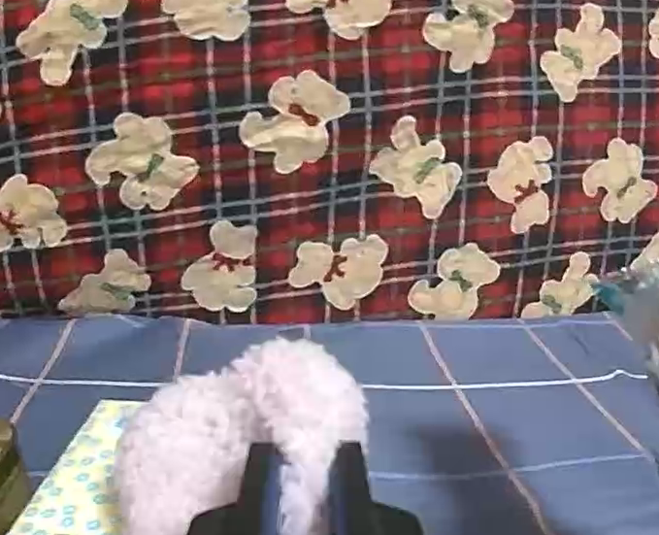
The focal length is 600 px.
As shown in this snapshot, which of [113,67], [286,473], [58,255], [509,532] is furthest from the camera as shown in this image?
[58,255]

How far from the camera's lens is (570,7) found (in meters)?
0.410

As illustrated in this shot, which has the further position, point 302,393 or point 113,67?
point 113,67

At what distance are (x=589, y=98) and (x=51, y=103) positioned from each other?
404mm

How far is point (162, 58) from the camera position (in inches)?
14.39

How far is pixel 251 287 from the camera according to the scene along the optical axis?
446 mm

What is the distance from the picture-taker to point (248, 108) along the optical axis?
391 millimetres

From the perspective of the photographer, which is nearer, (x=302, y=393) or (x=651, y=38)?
(x=302, y=393)

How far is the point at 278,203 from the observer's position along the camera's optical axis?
16.54 inches

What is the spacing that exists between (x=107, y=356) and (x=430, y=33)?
315 millimetres

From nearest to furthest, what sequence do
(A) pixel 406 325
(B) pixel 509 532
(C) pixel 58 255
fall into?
(B) pixel 509 532
(C) pixel 58 255
(A) pixel 406 325

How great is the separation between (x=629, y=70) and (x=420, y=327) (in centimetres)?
27.9

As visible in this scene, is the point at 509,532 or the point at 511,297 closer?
the point at 509,532

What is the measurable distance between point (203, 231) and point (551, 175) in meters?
0.276

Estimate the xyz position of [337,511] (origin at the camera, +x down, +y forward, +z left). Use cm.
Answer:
(4.1, 9.4, -0.2)

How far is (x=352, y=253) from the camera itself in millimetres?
450

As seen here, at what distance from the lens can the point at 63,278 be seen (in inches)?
16.11

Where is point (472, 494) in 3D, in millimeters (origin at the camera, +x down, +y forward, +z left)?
(107, 262, -69)

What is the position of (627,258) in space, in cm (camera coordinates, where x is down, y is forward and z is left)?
(-1.1, 48.2, -26.6)

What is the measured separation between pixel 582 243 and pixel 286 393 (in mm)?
420

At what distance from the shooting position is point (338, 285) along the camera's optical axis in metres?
0.457

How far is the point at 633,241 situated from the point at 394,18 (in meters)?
0.282

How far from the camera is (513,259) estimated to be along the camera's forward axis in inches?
18.59
